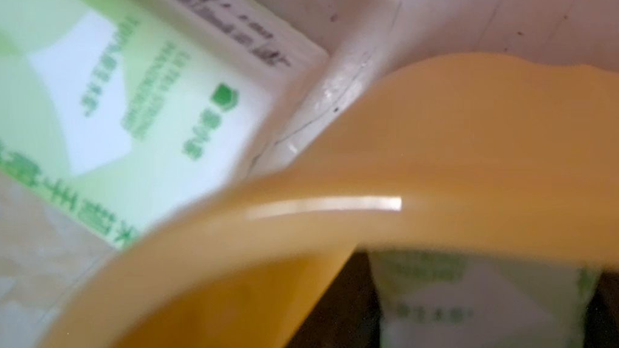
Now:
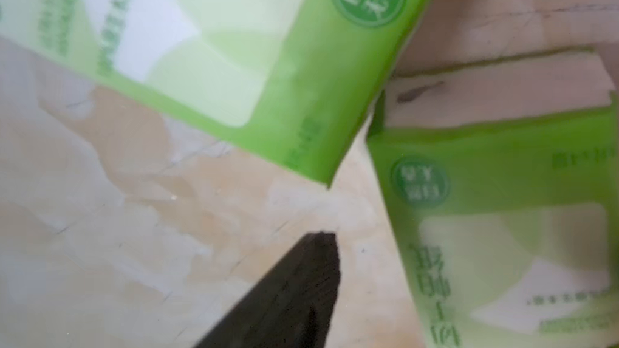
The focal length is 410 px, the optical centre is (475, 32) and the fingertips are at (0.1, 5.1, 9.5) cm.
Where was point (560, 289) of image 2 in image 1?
[90, 72]
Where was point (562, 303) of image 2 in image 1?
[107, 86]
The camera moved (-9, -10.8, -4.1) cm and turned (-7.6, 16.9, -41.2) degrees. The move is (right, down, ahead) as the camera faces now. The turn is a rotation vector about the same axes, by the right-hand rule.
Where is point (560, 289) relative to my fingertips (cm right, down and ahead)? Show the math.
Same point in image 1: (90, 72)
Lens distortion: small
Corrected for the turn = (90, 72) rotated by (7.6, -16.9, 41.2) degrees = (-118, -426)
Parallax in y = -426 - 289 = -715 px
Pixels from centre = -426 - 32 = -458 px
Depth = (focal length * move down - pixels from centre * move ahead) / parallax = (410 * (-10.8) - (-458) * (-4.1)) / (-715) = (-4428 - 1877.8) / (-715) = -6305.8 / (-715) = 8.8 cm
Right of the camera ≈ 1.9 cm
Down from the camera ≈ 5.2 cm
From the fingertips = (right, down, depth) - fingertips = (1.9, 5.2, 8.8) - (0.1, 5.1, 9.5) = (1.8, 0.1, -0.7) cm
Is that point where the fingertips would close? yes
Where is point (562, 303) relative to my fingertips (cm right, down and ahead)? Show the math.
Same point in image 1: (107, 86)
Lens distortion: small
Corrected for the turn = (107, 86) rotated by (7.6, -16.9, 41.2) degrees = (-102, -385)
Parallax in y = -385 - 303 = -688 px
Pixels from centre = -385 - 32 = -417 px
Depth = (focal length * move down - pixels from centre * move ahead) / parallax = (410 * (-10.8) - (-417) * (-4.1)) / (-688) = (-4428 - 1709.7) / (-688) = -6137.7 / (-688) = 8.9 cm
Right of the camera ≈ 1.9 cm
Down from the camera ≈ 5.5 cm
From the fingertips = (right, down, depth) - fingertips = (1.9, 5.5, 8.9) - (0.1, 5.1, 9.5) = (1.8, 0.4, -0.6) cm
Is that point where the fingertips would close? yes
